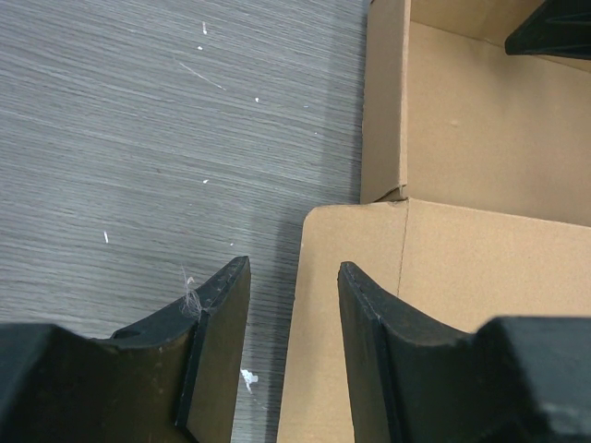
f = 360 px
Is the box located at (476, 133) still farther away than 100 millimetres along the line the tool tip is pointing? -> yes
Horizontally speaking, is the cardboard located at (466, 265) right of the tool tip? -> yes
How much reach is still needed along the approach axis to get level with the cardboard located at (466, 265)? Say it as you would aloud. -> thirty millimetres
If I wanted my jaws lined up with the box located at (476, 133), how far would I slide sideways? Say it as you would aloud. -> right: one hundred fifty-three millimetres
